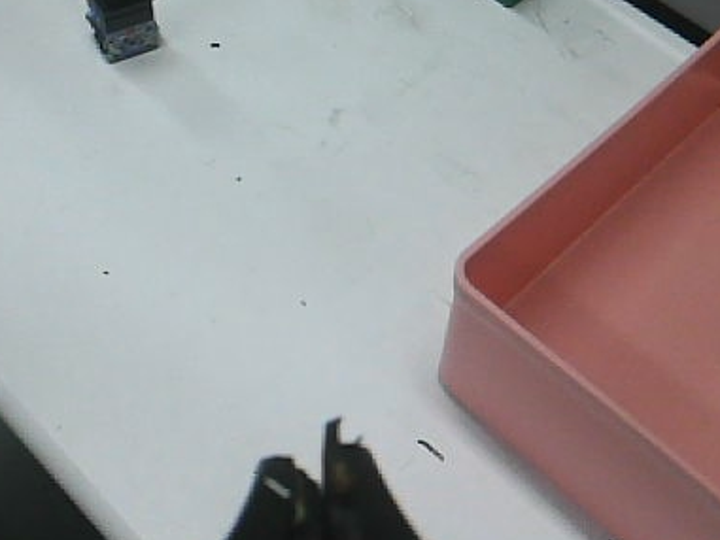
From the spot at pixel 433,274, how far is the spot at pixel 169,263, in cm? A rough figure will do. Don't use digits.
Answer: Fourteen centimetres
Compute the norm of the vector from the spot at pixel 639,520 to the spot at pixel 598,423. Use cm. A rough figure will do. Don't use digits.
Answer: Six centimetres
Of the spot at pixel 169,263 and the spot at pixel 325,85, which one is farther from the camera?
Answer: The spot at pixel 325,85
For the spot at pixel 598,423 and the spot at pixel 641,4, which is farther from the camera?
Answer: The spot at pixel 641,4
